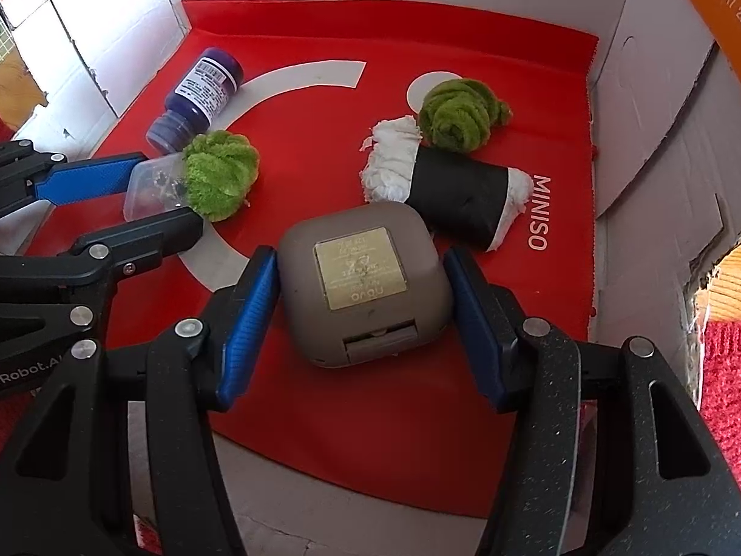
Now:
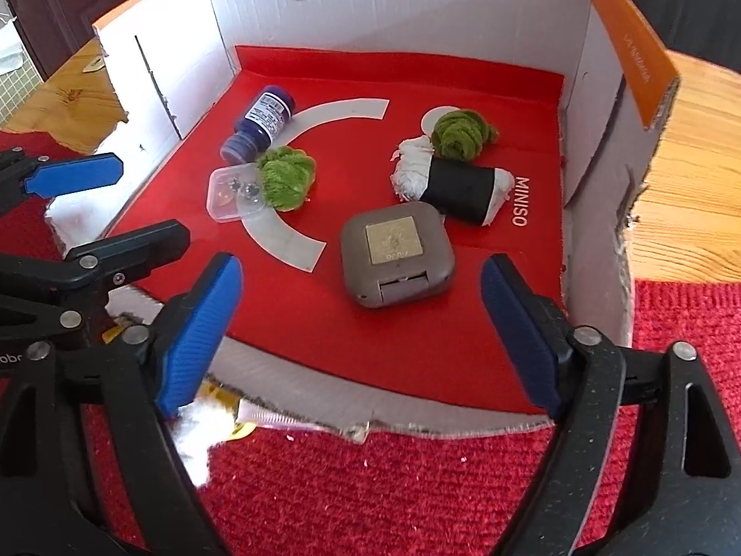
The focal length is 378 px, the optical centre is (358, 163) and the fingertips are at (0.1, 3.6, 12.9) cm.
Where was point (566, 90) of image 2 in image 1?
[599, 56]
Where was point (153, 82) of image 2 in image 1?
[76, 52]
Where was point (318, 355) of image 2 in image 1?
[254, 432]
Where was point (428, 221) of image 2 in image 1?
[411, 237]
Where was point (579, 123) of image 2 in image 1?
[621, 105]
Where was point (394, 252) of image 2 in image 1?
[363, 289]
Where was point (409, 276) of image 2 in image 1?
[388, 328]
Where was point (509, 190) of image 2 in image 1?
[526, 200]
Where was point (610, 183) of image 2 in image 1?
[677, 208]
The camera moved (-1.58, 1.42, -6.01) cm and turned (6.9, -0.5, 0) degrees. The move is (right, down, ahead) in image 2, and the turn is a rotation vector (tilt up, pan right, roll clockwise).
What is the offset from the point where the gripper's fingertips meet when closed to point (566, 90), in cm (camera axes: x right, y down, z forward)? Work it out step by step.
Same point in image 1: (599, 56)
Lens distortion: too large to triangulate
Depth by eye ≈ 22.6 cm
Right of the camera ≈ 14.2 cm
Down from the camera ≈ -4.9 cm
From the fingertips = (right, down, depth) - fingertips = (14.2, -4.9, 22.6) - (0.1, 3.6, 12.9) = (14.1, -8.5, 9.7) cm
Between the fingers? no
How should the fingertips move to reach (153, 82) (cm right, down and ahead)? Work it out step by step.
Same point in image 1: (76, 52)
Lens distortion: too large to triangulate
Depth by eye ≈ 23.2 cm
Right of the camera ≈ -14.4 cm
Down from the camera ≈ -5.7 cm
From the fingertips = (right, down, depth) - fingertips = (-14.4, -5.7, 23.2) - (0.1, 3.6, 12.9) = (-14.5, -9.3, 10.3) cm
Between the fingers? no
